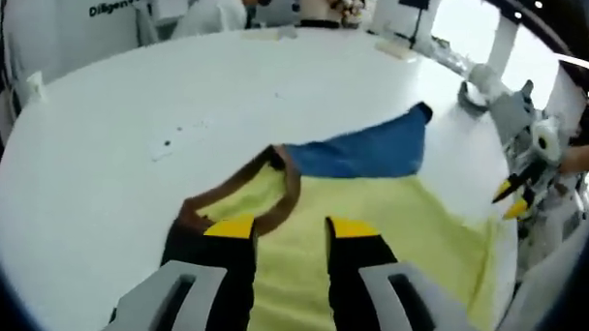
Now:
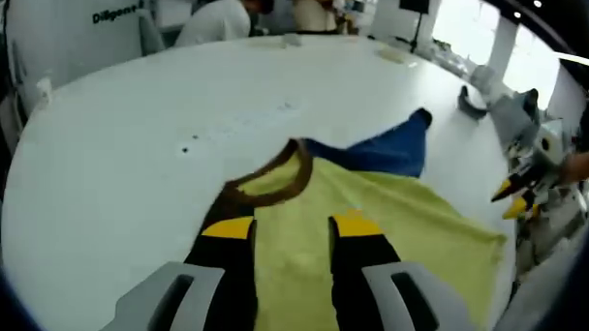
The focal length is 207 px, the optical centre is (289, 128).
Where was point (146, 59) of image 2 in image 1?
[139, 51]
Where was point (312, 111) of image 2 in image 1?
[305, 103]
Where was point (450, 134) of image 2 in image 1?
[450, 129]
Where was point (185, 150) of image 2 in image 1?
[171, 142]
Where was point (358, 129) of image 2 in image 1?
[354, 122]
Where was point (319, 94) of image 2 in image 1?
[313, 86]
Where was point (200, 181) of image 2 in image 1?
[183, 174]
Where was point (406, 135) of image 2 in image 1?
[405, 129]
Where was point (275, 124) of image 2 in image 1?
[266, 116]
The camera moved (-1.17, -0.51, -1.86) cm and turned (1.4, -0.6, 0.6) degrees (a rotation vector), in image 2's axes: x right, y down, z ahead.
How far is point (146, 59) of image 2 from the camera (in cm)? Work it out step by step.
Match in image 1: (139, 51)
Lens distortion: too large to triangulate
Estimated depth: about 61.3 cm
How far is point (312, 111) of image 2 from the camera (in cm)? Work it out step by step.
Match in image 1: (305, 103)
Lens distortion: small
Corrected for the turn = (305, 103) rotated by (-1.4, 0.6, -0.6) degrees = (307, 108)
Parallax in x = 307 - 312 = -5 px, too small to triangulate
Estimated depth: about 43.3 cm
